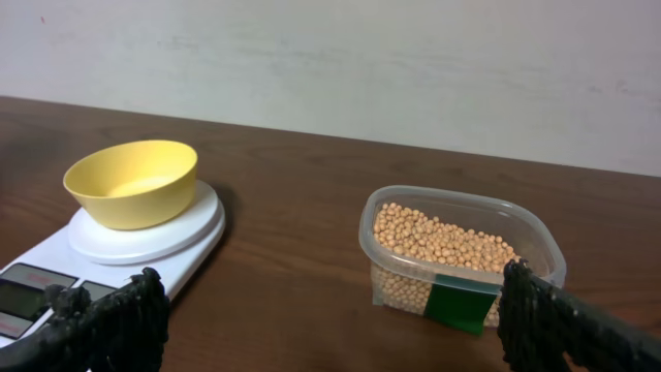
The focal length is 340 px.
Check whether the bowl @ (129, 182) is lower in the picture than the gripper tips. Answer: no
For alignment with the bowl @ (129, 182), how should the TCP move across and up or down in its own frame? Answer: 224 mm to the left, 82 mm down
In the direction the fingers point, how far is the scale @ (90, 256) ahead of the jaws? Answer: 173 mm
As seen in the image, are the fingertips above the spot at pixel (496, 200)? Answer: no
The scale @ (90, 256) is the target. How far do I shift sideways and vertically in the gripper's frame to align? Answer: 216 mm to the left, 113 mm down
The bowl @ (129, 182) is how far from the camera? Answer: 374 mm
